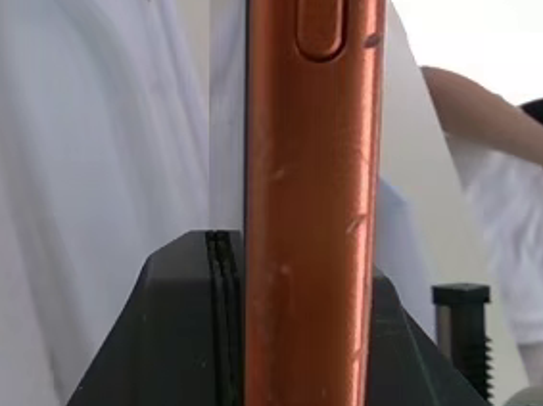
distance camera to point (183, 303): 0.074 m
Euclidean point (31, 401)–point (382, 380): 0.101 m
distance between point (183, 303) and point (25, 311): 0.094 m
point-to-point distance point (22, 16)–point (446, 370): 0.152 m
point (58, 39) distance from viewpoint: 0.200 m
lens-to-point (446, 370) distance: 0.075 m
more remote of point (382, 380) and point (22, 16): Point (22, 16)
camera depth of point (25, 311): 0.156 m
